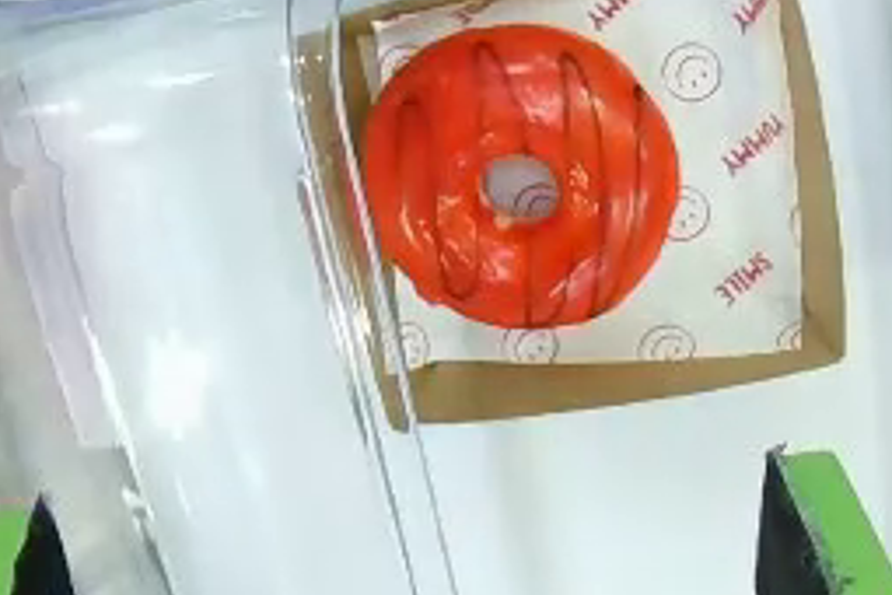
the red-glazed donut at [515, 89] how wide
Answer in a sentence. A grasp on the red-glazed donut at [515, 89] requires a jaw opening of about 3.6 inches.
Could you estimate how far the red-glazed donut at [515, 89] is from the camera? Answer in a sentence. The red-glazed donut at [515, 89] lies at roughly 14.1 inches from the camera.
